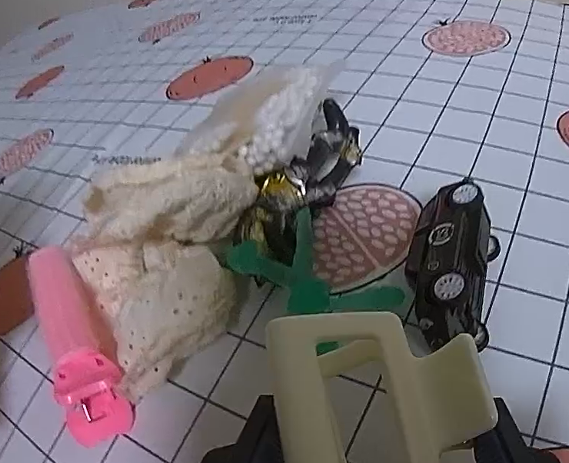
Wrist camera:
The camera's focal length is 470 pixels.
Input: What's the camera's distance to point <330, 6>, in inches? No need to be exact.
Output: 16
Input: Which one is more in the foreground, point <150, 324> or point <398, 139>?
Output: point <150, 324>
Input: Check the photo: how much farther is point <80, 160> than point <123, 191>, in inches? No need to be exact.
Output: 6
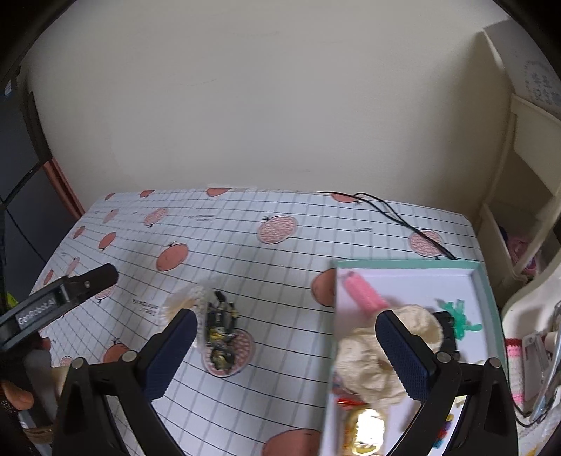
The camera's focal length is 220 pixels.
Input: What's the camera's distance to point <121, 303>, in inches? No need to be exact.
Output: 12
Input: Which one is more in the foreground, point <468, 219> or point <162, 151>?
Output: point <468, 219>
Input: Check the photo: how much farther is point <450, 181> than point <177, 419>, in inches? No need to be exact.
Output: 7
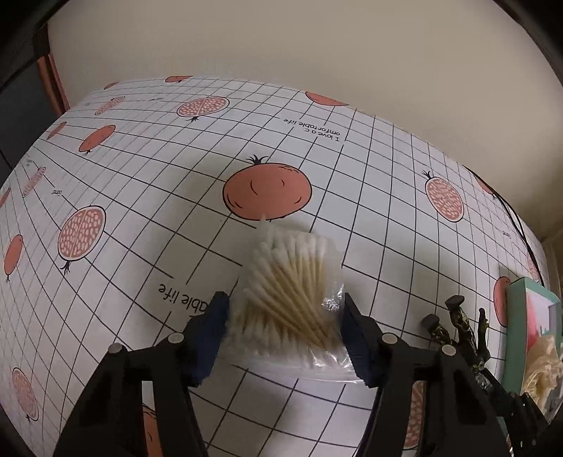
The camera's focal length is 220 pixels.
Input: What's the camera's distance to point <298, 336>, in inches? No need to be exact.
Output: 4
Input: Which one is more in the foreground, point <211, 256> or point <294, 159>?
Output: point <211, 256>
